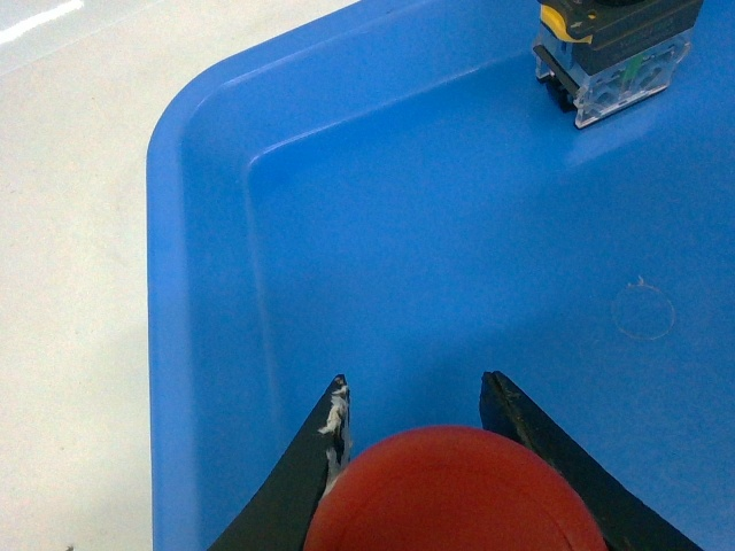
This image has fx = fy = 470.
The distance from the blue box at (196, 346) to the spot at (525, 106) is 5.4 inches.
Comparing how far the red button at (454, 493) and the spot at (232, 140) are from the camera, the farther is the spot at (232, 140).
The blue box at (196, 346) is at a depth of 5.1 inches.
Measured in 3D, the distance from the spot at (232, 140) to the red button at (454, 493) is 6.4 inches.
The distance from the camera to the spot at (358, 209) is 6.6 inches.
Depth-wise, of the spot at (525, 106) and the spot at (614, 39), the nearer is the spot at (614, 39).
The distance from the camera to the spot at (581, 234) is 5.4 inches.
Measured from the camera, the spot at (52, 519) is 5.8 inches away.
